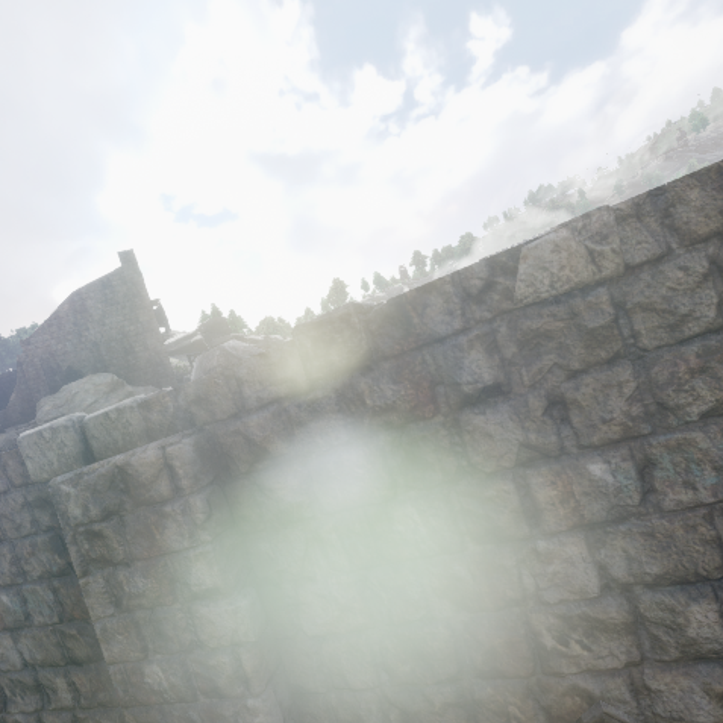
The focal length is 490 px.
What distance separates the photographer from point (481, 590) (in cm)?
291

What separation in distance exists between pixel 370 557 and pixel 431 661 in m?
0.79

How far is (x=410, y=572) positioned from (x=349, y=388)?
48.5 inches

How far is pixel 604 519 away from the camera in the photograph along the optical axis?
106 inches

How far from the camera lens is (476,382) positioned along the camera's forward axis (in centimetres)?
282

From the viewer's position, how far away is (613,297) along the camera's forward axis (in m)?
2.63

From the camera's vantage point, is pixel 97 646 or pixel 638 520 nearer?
pixel 638 520

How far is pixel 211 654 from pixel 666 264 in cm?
355

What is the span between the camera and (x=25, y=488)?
3801mm

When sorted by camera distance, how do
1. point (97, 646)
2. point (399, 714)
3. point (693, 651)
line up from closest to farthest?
point (693, 651) < point (399, 714) < point (97, 646)

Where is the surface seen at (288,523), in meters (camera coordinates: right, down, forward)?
(-0.50, 1.12, 3.21)

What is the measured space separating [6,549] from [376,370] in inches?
148

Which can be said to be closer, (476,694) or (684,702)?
(684,702)

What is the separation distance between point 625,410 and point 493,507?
867 millimetres

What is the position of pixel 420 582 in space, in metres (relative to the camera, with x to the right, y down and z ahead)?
(0.37, 1.41, 3.00)

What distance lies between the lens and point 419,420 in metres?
2.92

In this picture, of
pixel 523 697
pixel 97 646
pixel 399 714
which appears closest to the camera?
pixel 523 697

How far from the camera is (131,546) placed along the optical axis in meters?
3.18

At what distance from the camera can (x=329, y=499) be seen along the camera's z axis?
10.2 ft

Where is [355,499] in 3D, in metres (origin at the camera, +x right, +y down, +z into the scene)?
(-0.05, 0.90, 3.06)

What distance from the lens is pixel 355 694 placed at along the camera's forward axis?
3187mm

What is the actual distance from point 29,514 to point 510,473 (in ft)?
12.7

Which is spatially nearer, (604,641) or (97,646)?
(604,641)
